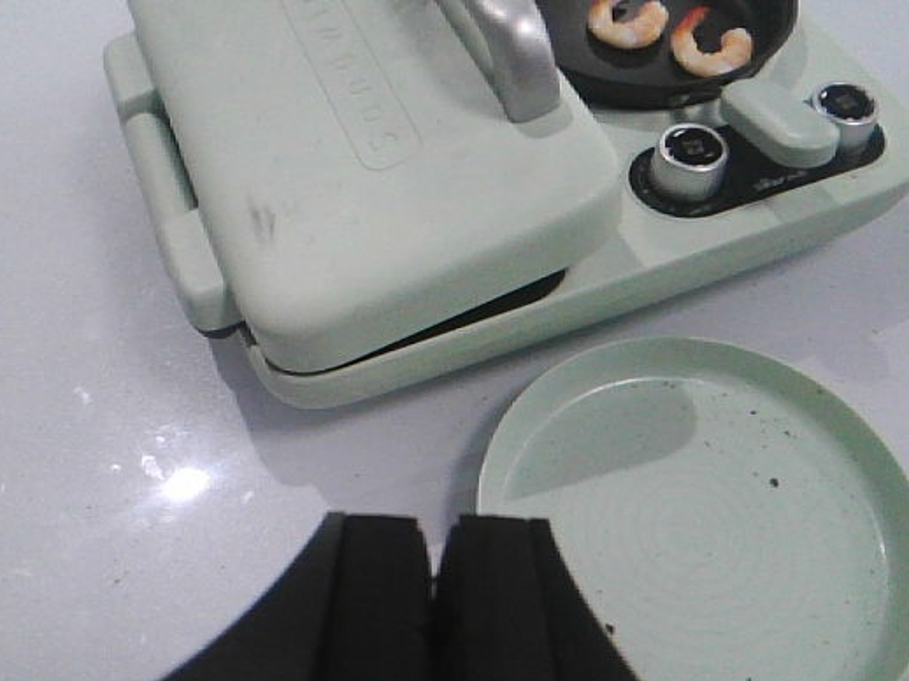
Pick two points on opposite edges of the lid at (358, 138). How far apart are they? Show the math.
True size ≈ 15.5 cm
Edges: (197, 197), (554, 67)
Apparent size = √((554 - 197)² + (197 - 67)²) = 380 px
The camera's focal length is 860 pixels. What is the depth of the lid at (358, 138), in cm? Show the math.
Distance = focal length × true size / apparent size = 860 × 15.5 / 380 = 35.1 cm
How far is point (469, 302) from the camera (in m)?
0.35
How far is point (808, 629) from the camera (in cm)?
35.3
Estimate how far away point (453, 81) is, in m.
0.37
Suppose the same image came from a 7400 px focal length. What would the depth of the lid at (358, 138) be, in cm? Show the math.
Distance = focal length × true size / apparent size = 7400 × 15.5 / 380 = 301.8 cm
